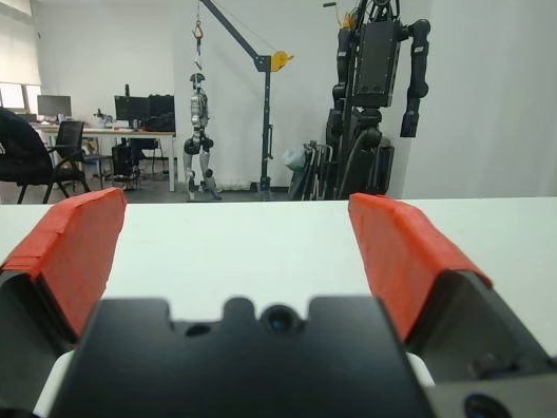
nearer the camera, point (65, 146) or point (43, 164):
point (43, 164)
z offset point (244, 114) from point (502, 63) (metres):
0.96
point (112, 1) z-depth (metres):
3.99
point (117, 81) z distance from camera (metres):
4.25
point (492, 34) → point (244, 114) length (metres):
2.14
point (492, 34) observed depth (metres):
2.47
